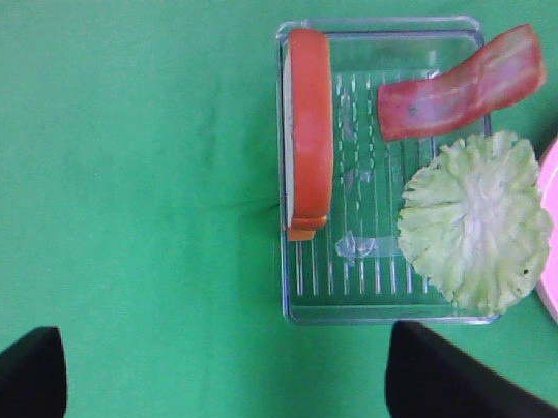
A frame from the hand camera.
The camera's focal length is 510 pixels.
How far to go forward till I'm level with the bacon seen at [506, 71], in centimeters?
21.6 centimeters
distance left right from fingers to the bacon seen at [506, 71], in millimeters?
Right 171 millimeters
